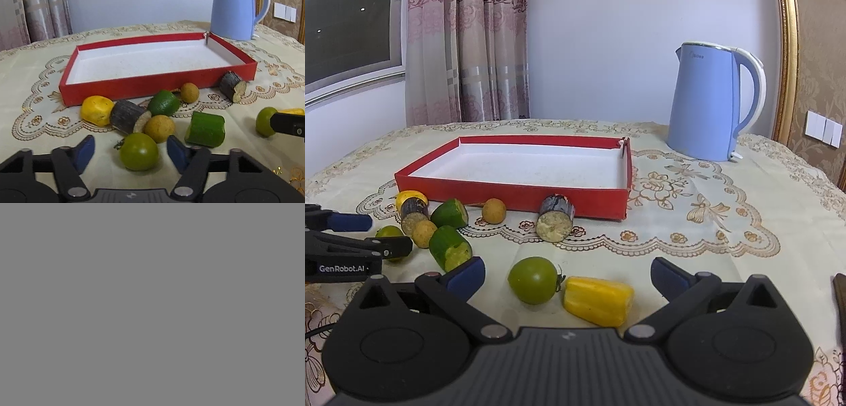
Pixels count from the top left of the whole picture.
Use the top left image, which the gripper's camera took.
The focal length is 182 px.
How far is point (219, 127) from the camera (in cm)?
15.9
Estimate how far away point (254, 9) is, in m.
0.432
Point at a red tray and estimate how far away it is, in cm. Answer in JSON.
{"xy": [156, 84], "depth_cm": 23.8}
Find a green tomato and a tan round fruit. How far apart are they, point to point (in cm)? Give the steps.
Green tomato: pixel (139, 151), depth ≈ 14.5 cm
Tan round fruit: pixel (159, 127), depth ≈ 17.6 cm
Offset across the image ≈ 2.6 cm
Depth offset = 17.6 - 14.5 = 3.1 cm
Total distance = √(offset across the image² + depth offset²) = √(2.6² + 3.1²) = 4.0 cm
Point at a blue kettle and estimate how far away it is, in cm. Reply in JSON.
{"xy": [232, 6], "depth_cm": 43.8}
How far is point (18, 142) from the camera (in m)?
0.192
